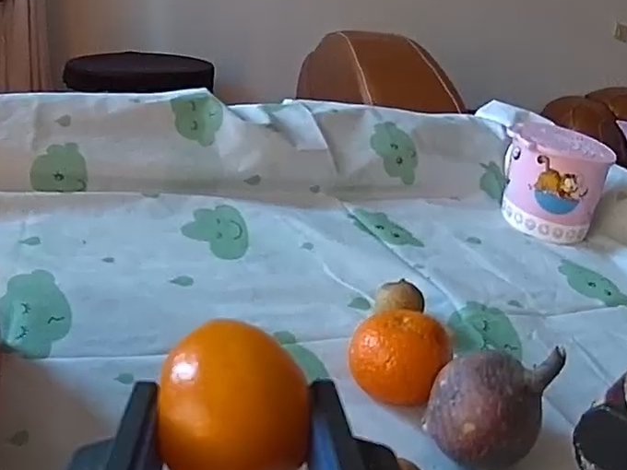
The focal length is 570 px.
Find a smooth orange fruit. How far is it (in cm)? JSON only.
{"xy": [232, 409], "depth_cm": 10.2}
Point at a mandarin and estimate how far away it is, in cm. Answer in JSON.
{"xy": [398, 356], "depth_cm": 22.4}
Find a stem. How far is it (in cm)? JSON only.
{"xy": [486, 409], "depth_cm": 18.4}
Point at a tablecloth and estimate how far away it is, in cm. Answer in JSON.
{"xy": [251, 234], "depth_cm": 37.5}
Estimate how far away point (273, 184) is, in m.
0.442
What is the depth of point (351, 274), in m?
0.339
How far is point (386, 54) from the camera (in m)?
1.432
